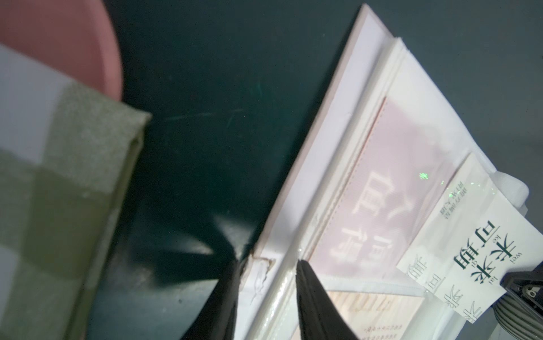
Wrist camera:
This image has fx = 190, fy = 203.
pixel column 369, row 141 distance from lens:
100 mm
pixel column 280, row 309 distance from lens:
103 mm
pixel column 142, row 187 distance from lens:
66 mm
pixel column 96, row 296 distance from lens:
70 mm
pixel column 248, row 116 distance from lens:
74 mm
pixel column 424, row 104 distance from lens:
110 mm
